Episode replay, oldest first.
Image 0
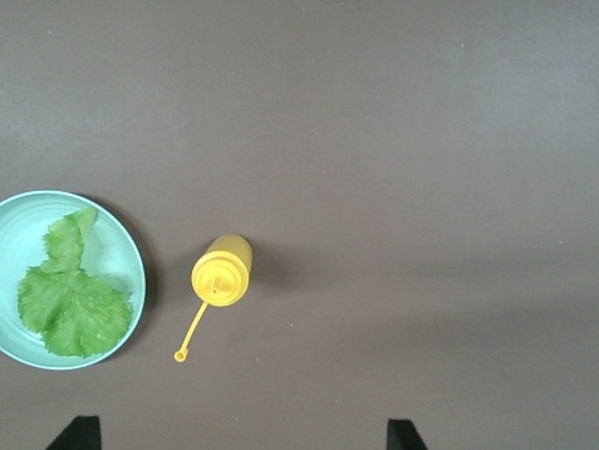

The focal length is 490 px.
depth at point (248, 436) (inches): 22.3
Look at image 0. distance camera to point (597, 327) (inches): 22.5
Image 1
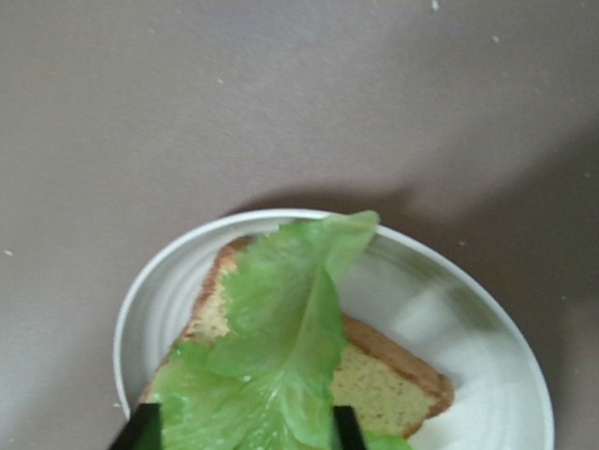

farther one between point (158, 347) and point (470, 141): point (158, 347)
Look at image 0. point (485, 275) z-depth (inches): 22.0
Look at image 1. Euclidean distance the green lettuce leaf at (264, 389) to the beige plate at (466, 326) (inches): 3.3
